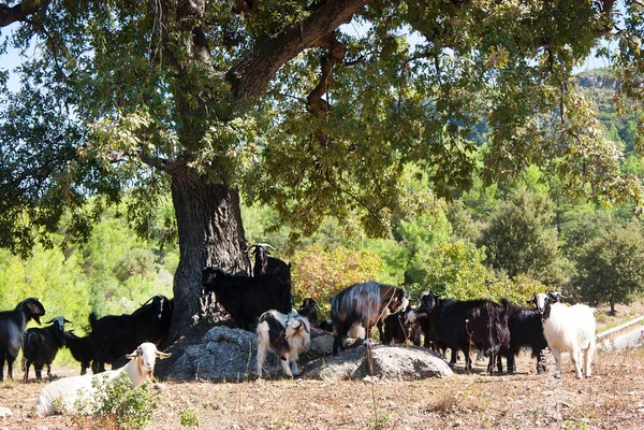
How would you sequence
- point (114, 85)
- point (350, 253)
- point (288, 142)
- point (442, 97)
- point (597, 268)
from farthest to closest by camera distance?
1. point (597, 268)
2. point (350, 253)
3. point (288, 142)
4. point (442, 97)
5. point (114, 85)

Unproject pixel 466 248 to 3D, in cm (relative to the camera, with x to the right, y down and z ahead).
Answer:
(480, 112, 2519)

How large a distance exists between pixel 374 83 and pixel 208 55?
3.29 metres

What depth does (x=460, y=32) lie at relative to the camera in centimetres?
1209

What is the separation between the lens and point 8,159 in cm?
1363

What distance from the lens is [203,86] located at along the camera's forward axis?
1209cm

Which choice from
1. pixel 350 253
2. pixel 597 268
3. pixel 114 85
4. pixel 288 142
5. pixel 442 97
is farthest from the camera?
pixel 597 268

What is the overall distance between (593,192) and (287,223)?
831 cm

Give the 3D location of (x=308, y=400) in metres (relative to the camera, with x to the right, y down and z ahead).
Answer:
(-0.16, 2.19, 8.98)

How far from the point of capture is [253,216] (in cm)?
4809

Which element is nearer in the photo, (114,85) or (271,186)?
(114,85)

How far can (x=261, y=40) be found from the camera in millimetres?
15125

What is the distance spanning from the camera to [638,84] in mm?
15508

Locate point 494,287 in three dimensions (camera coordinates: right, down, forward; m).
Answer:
(5.86, 2.47, 25.80)

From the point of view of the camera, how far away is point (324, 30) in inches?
514

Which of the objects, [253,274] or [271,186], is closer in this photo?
[253,274]

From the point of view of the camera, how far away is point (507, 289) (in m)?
26.5

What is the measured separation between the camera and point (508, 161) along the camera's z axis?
42.3 feet

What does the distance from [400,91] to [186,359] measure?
624 cm

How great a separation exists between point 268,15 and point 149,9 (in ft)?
9.40

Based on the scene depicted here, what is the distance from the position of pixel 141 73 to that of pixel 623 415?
316 inches

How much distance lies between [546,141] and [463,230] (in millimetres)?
41876

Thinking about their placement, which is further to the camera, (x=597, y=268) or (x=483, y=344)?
(x=597, y=268)
